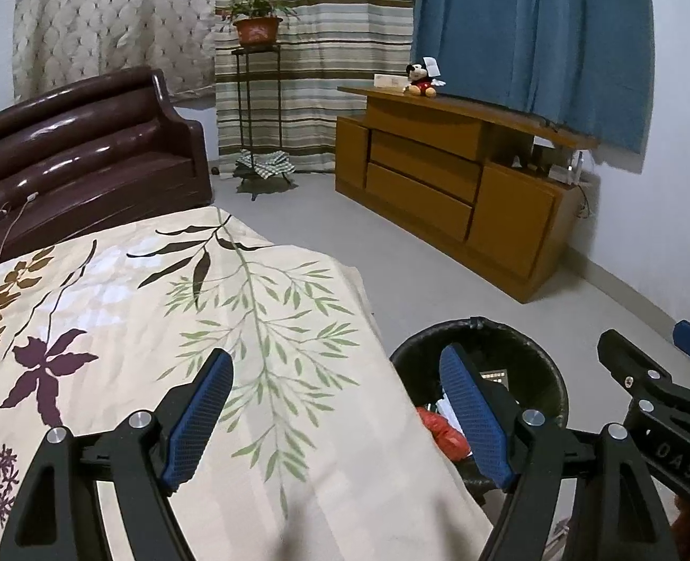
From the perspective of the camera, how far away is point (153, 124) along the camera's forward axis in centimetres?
174.2

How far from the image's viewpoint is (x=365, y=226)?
1.71 metres

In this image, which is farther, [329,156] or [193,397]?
[329,156]

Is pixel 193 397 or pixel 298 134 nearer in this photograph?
pixel 193 397

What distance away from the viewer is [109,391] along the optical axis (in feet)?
0.68

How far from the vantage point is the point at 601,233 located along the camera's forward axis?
1.25m

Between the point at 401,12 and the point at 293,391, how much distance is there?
2.31 m

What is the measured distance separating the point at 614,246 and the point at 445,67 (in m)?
1.36

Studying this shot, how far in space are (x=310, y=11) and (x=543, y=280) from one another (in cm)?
214.0

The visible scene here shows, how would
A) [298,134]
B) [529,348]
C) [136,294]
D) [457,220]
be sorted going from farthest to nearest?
[298,134], [457,220], [529,348], [136,294]

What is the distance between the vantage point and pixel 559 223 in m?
1.06

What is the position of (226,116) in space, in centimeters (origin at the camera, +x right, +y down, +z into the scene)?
(-86.2, -119.0, 204.4)

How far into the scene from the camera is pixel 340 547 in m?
0.14

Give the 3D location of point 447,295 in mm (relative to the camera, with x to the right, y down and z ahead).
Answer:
(416, 64, 1273)

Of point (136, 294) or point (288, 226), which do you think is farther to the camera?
point (288, 226)

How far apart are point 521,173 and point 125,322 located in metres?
1.25

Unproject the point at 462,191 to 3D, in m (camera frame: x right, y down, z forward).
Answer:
(0.500, -0.373, 1.279)

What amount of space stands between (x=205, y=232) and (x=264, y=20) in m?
1.70

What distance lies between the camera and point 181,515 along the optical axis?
0.14 metres

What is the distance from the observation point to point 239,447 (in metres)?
0.19

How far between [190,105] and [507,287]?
239.5cm

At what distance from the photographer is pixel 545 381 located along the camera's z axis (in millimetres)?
367

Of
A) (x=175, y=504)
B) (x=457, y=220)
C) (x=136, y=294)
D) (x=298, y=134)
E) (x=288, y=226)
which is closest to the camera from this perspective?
(x=175, y=504)
